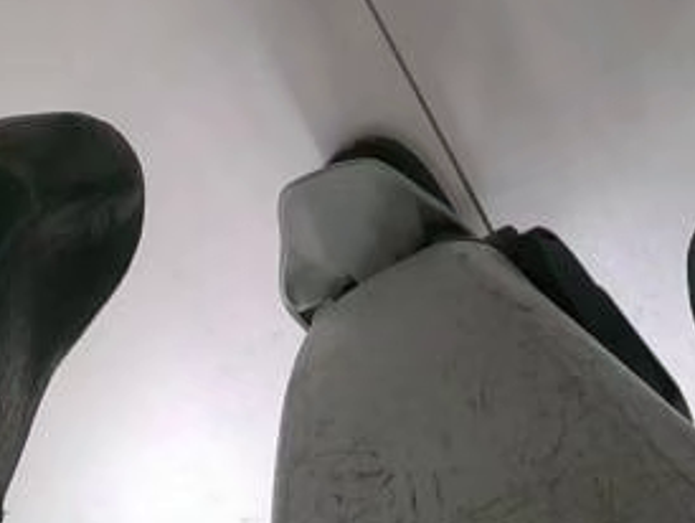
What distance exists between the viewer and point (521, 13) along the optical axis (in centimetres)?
55.6

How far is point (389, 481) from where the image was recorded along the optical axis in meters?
0.133

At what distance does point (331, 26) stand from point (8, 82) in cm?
18.3

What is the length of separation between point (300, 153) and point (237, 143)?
36 millimetres

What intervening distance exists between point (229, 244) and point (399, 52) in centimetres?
14.5

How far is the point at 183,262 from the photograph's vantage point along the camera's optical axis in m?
0.593

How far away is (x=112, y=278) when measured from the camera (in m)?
0.099

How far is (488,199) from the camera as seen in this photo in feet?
1.904

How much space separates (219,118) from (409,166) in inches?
4.31

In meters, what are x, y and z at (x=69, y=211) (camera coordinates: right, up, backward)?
(-0.022, 0.004, -0.083)

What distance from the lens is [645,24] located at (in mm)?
555

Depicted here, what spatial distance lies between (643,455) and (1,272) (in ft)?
0.274

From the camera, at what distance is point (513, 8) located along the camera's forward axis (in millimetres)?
556

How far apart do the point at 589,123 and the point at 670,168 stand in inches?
2.05

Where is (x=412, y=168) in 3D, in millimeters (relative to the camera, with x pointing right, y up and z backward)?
(36, 52, -571)

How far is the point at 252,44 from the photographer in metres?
0.562

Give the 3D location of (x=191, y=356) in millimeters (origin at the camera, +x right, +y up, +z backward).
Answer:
(-91, -55, -607)

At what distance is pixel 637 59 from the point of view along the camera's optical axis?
559 millimetres
